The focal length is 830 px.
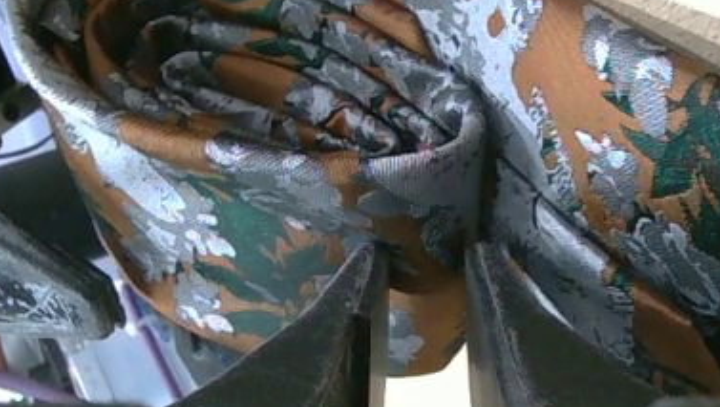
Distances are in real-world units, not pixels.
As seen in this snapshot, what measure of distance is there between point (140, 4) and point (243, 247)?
2.26 inches

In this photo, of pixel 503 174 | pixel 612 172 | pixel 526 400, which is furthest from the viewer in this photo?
pixel 503 174

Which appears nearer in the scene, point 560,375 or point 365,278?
point 560,375

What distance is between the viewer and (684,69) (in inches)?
4.11

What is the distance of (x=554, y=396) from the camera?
78 millimetres

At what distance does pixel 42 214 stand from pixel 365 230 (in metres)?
0.30

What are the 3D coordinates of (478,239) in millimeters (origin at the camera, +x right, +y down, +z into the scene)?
(22, 7, 153)

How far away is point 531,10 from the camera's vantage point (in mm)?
125

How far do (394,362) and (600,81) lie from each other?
0.07 m

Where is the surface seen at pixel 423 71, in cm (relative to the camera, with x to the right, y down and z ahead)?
(1.2, -2.4, 14.9)

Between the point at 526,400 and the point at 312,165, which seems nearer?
the point at 526,400

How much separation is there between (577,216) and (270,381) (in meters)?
0.06

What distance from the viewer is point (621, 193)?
0.395ft

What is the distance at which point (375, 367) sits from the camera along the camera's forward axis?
0.420 ft

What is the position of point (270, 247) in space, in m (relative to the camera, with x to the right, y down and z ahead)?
(-0.015, 0.007, 0.144)

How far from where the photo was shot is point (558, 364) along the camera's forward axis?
0.09 metres

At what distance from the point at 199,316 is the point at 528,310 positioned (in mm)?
79

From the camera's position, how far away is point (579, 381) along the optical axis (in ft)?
0.27

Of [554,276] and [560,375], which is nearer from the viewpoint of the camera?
[560,375]

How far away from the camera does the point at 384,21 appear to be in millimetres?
156

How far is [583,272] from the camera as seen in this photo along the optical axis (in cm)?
13.0

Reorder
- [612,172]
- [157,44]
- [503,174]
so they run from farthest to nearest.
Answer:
[157,44] > [503,174] > [612,172]

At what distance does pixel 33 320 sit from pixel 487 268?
0.10 meters
